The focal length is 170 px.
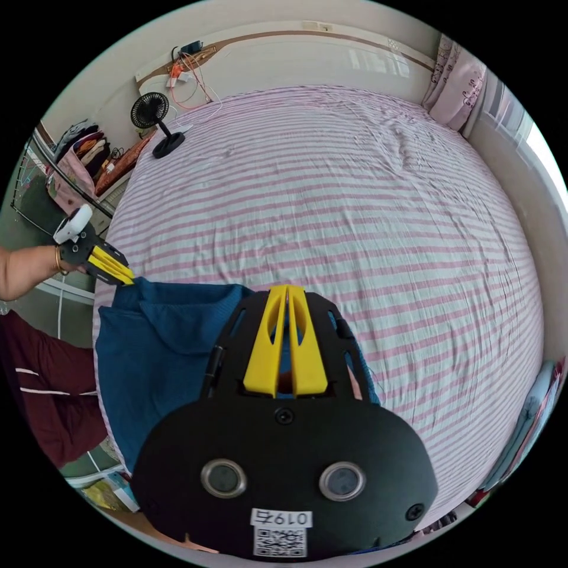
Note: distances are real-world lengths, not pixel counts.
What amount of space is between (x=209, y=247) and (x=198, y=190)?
0.20 meters

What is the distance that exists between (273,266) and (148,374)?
0.36 m

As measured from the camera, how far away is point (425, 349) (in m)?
0.22

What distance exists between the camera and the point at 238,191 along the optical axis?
0.35 m

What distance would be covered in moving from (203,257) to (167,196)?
29.8 cm

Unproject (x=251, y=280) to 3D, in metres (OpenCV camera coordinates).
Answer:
(-0.061, -0.016, 0.291)

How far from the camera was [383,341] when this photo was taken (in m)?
0.24

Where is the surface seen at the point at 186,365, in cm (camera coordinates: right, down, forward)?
(-18.2, 14.1, 25.2)

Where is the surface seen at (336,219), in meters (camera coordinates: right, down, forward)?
(0.099, -0.137, 0.304)

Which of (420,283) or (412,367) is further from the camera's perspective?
(420,283)

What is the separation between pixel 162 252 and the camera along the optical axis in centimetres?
33.1

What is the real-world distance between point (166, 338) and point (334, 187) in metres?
0.48

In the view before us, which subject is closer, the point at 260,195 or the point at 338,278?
the point at 338,278

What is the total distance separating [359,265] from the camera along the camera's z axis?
0.915ft

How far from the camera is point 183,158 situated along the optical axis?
0.43 meters

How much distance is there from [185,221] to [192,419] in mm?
427

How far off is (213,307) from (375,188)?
43.5 centimetres

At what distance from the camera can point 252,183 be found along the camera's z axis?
348 millimetres

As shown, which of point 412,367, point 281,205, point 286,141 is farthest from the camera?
point 286,141

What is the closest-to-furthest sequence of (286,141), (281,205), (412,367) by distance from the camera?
(412,367), (281,205), (286,141)

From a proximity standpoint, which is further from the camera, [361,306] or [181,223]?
[181,223]

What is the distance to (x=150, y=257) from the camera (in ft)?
1.10

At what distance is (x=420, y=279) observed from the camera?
0.26m
